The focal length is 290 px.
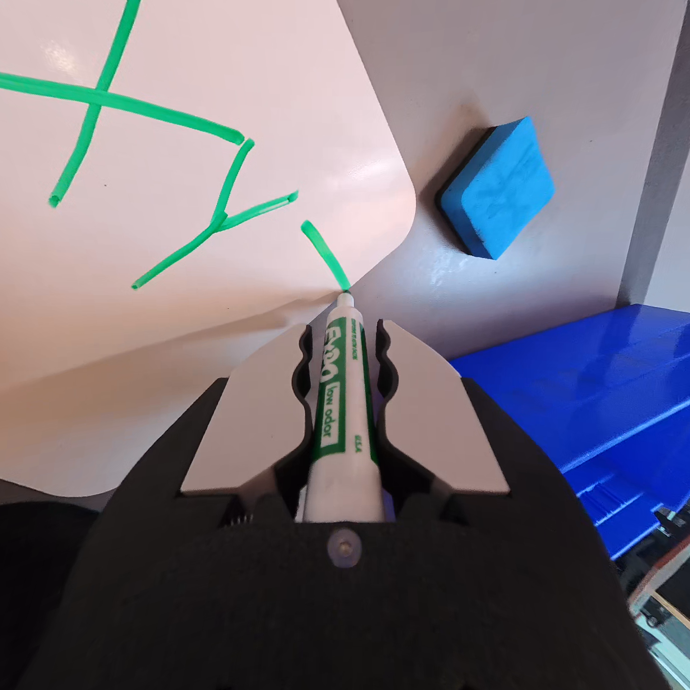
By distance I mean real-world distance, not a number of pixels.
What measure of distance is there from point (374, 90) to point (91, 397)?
0.600 feet

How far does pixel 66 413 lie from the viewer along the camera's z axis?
0.420 feet

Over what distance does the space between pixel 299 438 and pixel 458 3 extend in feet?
0.607

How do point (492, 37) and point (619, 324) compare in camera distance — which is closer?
point (492, 37)

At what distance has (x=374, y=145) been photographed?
0.132 metres

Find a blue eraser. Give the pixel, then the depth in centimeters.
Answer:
(496, 194), 14.7 centimeters

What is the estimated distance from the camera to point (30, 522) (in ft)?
0.437

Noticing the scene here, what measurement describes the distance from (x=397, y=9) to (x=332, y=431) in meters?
0.163

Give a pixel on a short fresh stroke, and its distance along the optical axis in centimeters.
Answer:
(325, 254), 14.4 centimeters

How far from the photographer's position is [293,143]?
0.120 metres

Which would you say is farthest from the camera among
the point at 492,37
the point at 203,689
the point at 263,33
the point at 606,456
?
the point at 606,456

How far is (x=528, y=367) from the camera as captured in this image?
7.73 inches

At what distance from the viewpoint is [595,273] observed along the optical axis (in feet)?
0.801

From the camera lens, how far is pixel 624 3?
0.152m

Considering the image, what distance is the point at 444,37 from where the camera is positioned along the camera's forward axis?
126 millimetres

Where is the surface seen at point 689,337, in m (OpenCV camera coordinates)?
(0.250, -0.005, 0.210)

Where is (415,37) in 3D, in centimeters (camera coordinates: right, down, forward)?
(3.0, -12.9, 12.2)

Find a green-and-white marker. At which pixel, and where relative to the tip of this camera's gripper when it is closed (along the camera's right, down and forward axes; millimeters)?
(339, 403), offset (-1, 25, -62)

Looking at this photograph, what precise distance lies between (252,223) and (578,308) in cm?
28.1

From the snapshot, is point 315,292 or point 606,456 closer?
point 315,292
